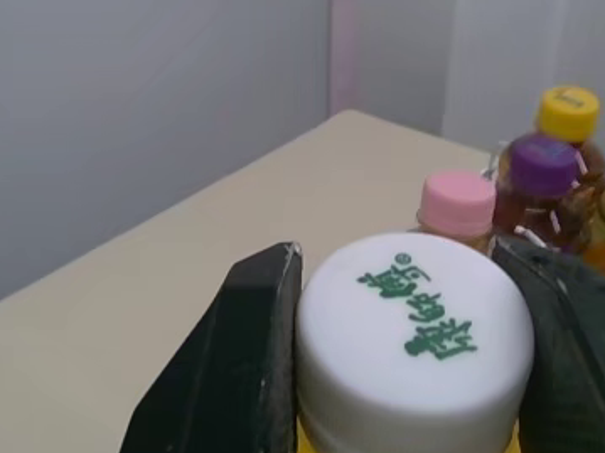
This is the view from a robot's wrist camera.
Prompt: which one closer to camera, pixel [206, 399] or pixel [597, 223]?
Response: pixel [206, 399]

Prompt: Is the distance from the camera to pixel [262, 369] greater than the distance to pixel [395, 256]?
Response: no

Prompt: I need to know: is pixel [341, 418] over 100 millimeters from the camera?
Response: no

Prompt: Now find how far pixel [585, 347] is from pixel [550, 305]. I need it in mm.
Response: 10

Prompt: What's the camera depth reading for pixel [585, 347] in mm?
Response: 66

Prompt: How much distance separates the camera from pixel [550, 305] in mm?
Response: 76

